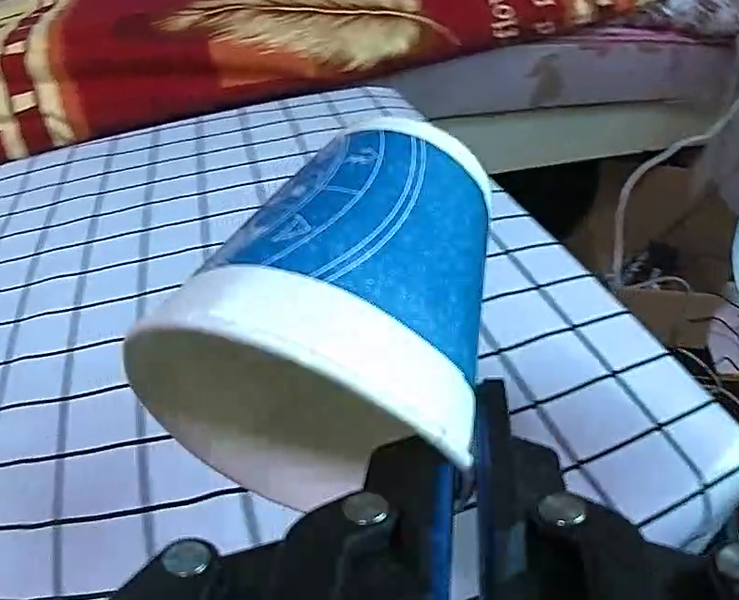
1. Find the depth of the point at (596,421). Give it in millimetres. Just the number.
246
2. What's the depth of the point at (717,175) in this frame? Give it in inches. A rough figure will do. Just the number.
39
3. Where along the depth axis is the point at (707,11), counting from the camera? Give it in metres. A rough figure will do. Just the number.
0.73
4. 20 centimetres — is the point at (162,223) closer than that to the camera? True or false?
false
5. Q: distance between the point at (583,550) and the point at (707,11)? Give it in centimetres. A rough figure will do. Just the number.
98
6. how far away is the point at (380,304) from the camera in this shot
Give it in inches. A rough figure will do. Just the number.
4
